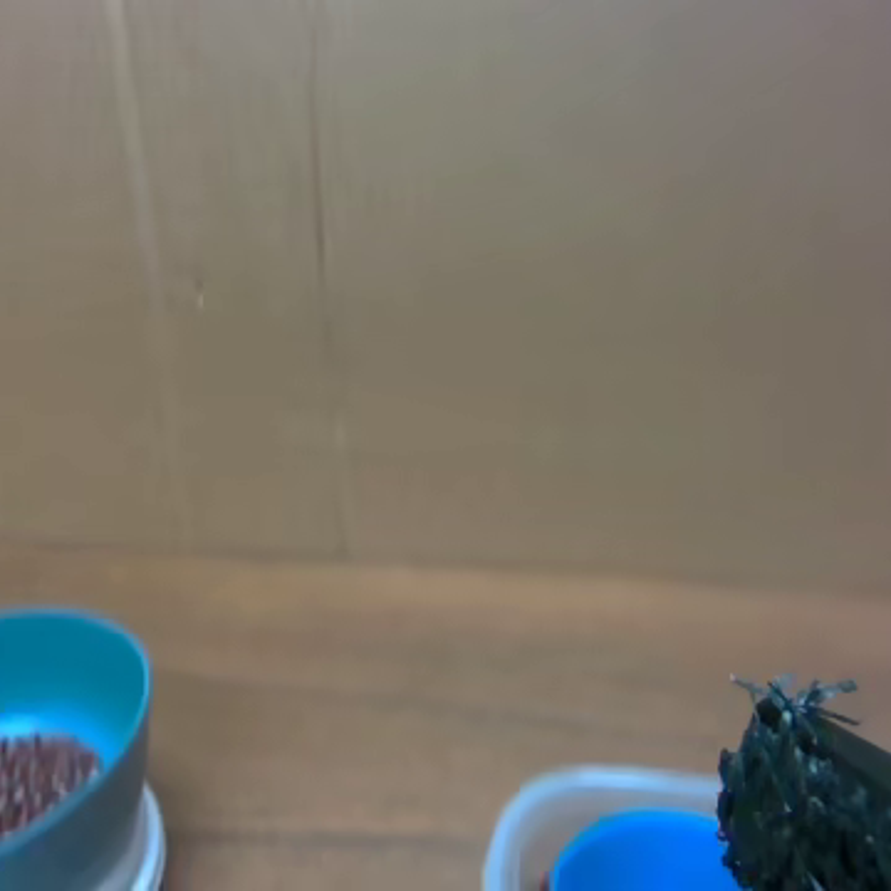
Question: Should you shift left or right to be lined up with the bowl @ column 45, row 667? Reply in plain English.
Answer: To line up with the bowl @ column 45, row 667, the gripper must shift left.

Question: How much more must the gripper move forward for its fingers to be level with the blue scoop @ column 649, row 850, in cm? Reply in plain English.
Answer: The fingertips would come level with the blue scoop @ column 649, row 850 after a forward move of 13.7 centimetres.

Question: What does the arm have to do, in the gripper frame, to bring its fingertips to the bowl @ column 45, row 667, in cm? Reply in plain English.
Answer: Measured from the fingertips in gripper coordinates, the bowl @ column 45, row 667 lies 15.9 centimetres to the left, 20.3 centimetres down and 25.1 centimetres forward.

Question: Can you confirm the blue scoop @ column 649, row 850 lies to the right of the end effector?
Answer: Yes

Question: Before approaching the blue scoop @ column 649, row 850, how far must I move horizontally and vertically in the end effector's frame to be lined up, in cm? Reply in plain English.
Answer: In the end effector's frame, pointing the fingers straight at the blue scoop @ column 649, row 850 calls for a shift of 11.0 centimetres to the right and 19.2 centimetres down.

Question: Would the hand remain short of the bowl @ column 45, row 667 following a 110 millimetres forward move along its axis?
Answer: Yes

